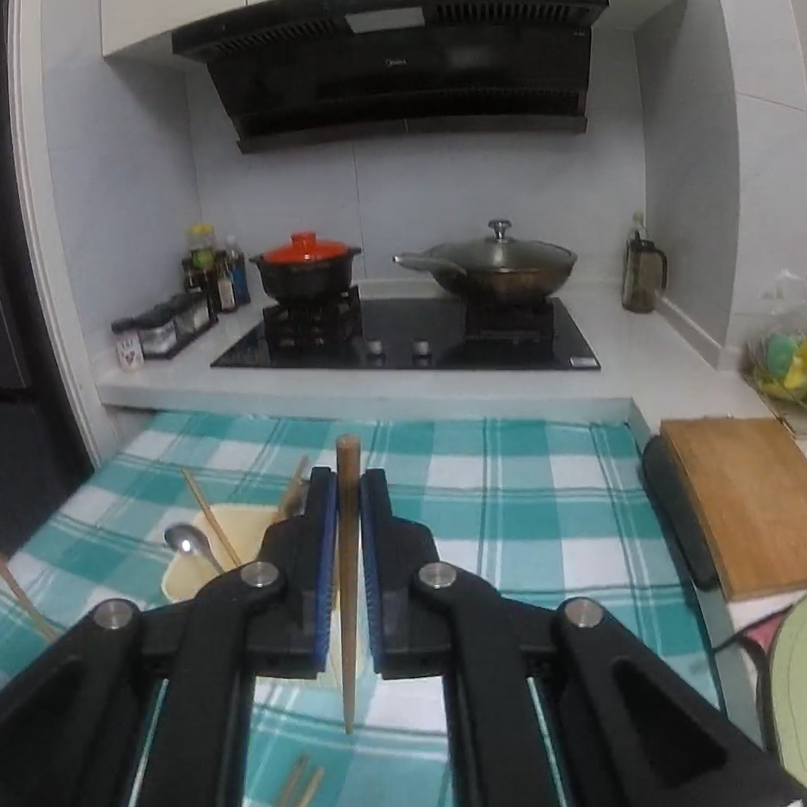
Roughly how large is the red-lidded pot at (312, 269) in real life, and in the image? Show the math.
True size ≈ 19.7 cm
Edges: (258, 268), (352, 265)
Size in the image = √((352 - 258)² + (268 - 265)²) = 94 px
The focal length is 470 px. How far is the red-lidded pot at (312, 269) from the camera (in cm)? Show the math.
Distance = focal length · true size / size in the image = 470 · 19.7 / 94 = 98.5 cm
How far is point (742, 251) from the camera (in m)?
0.57
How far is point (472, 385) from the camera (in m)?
0.74
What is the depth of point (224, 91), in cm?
96.2
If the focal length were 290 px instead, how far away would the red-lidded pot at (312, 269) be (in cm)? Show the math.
Distance = focal length · true size / size in the image = 290 · 19.7 / 94 = 60.8 cm
